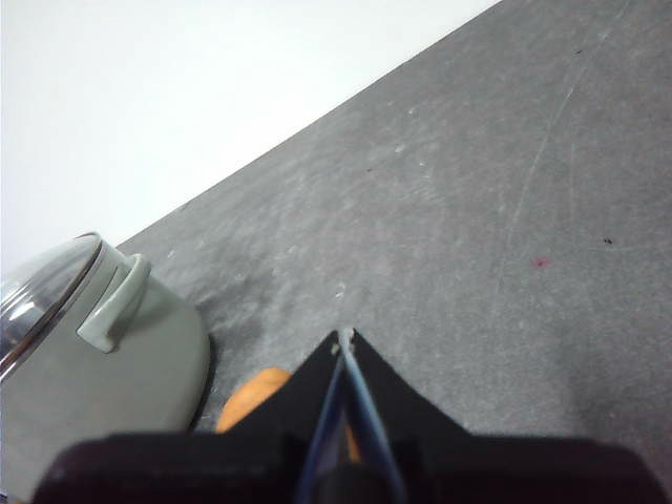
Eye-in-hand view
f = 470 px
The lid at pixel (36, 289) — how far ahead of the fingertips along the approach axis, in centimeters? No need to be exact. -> ~28cm
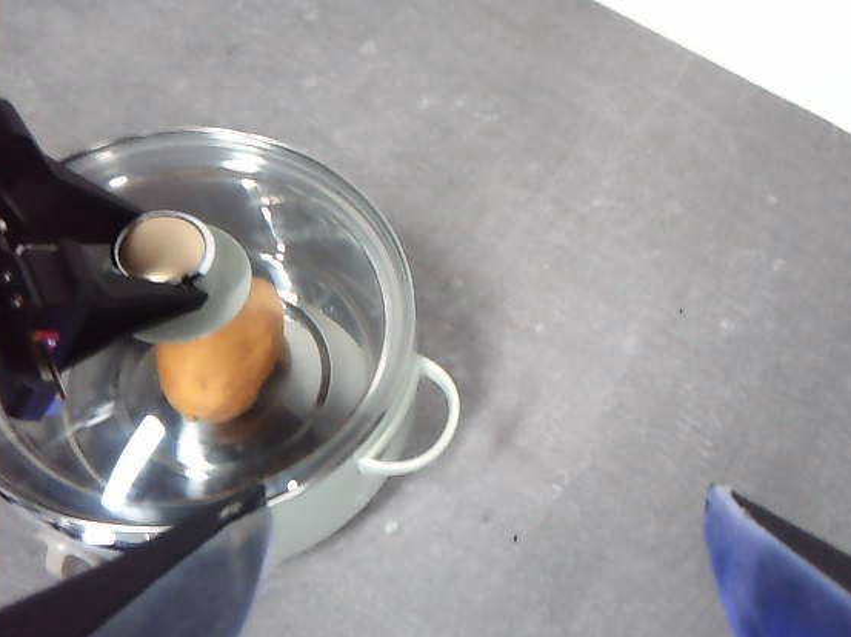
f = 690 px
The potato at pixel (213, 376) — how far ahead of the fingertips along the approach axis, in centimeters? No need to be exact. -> ~25cm
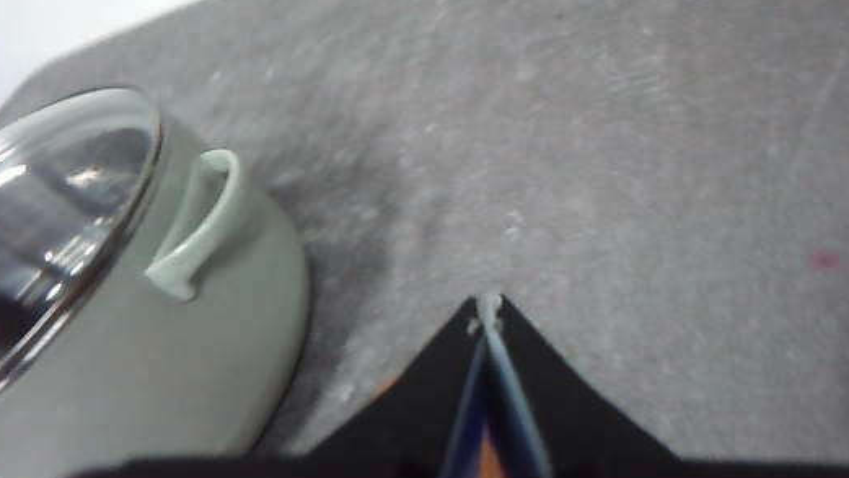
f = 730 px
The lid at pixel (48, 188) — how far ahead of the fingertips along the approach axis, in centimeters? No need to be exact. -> ~28cm
